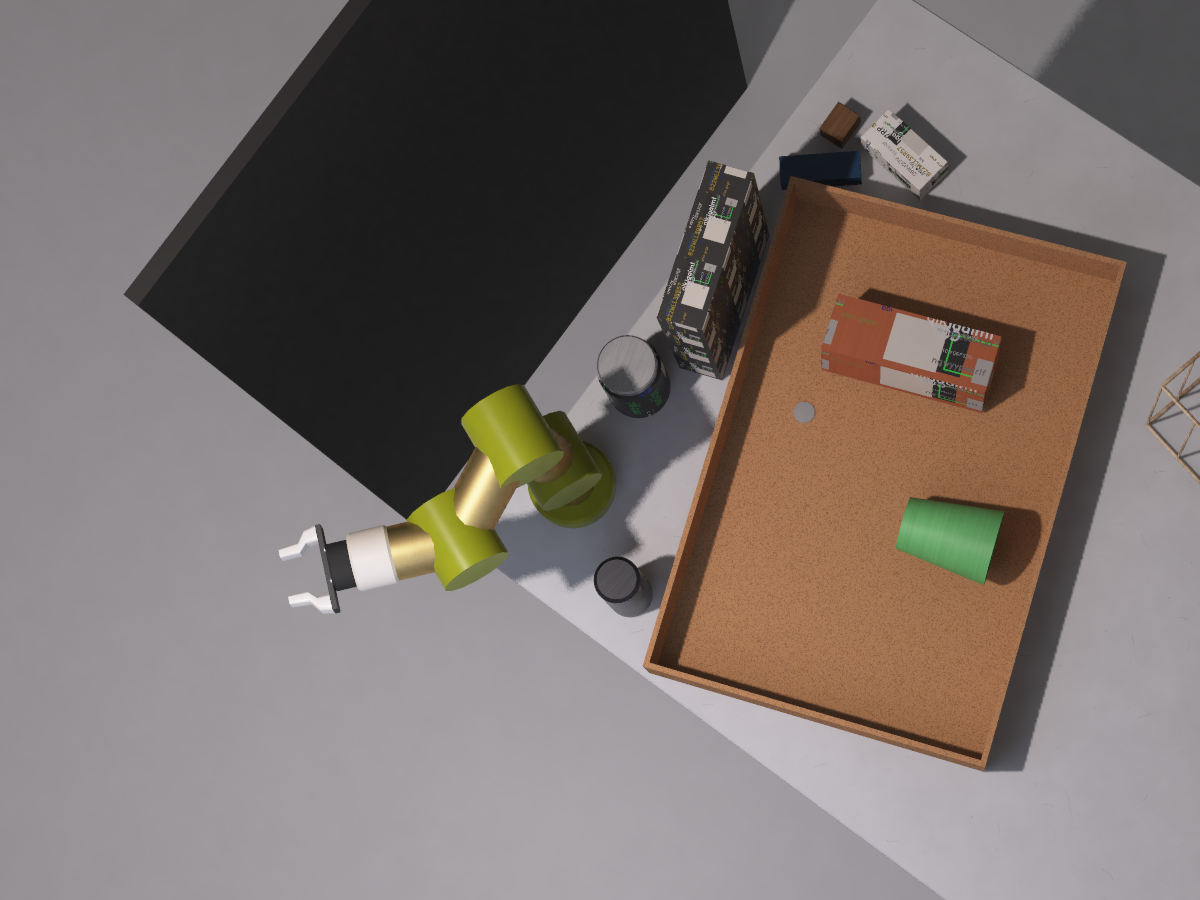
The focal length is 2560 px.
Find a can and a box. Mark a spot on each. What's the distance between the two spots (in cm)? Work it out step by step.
Can: at (623, 586), depth ~ 286.8 cm
Box: at (714, 270), depth ~ 279.8 cm
Offset across the image ~ 36.3 cm
Depth offset = 286.8 - 279.8 = 7.0 cm
Total distance = sqrt(offset across the image**2 + depth offset**2) = sqrt(36.3**2 + 7.0**2) = 37.0 cm
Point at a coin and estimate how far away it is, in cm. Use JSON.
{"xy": [804, 412], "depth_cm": 301.0}
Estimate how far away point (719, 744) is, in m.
3.867
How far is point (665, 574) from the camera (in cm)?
300.0
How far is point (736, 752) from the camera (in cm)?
386.1
